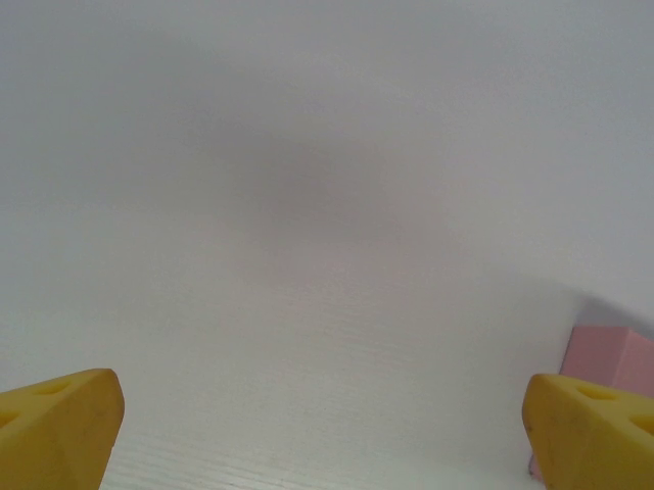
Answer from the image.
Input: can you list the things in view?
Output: there are two yellow gripper fingers, a pink block and a plain whitish surface.
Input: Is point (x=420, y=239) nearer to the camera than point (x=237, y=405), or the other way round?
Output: Of point (x=237, y=405) and point (x=420, y=239), the one in front from the camera's view is point (x=237, y=405).
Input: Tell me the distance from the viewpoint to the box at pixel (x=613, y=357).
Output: The camera depth at the box at pixel (x=613, y=357) is 23.7 cm.
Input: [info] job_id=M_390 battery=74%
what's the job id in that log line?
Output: the job id is M_390.
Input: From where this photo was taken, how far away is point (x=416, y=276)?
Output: The distance from the camera to point (x=416, y=276) is 26.1 cm.
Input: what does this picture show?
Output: it's a close view of a mostly empty pale surface, with two yellow gripper fingers at the bottom corners and part of a pink block at the lower right.
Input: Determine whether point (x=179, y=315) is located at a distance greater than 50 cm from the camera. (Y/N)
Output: N
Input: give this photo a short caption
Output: yellow gripper fingers and a pink block
